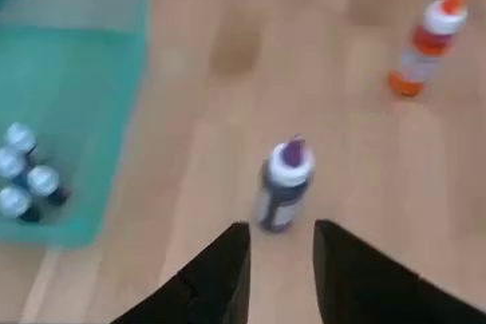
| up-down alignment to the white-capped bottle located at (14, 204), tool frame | Down 8.2 cm |
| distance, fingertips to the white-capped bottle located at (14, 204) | 27.2 cm |
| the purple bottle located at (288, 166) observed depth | 28.2 cm |
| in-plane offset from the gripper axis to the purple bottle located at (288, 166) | Right 2.5 cm / down 4.3 cm |
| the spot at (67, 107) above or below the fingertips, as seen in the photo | Above |
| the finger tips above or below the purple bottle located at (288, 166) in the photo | Below |
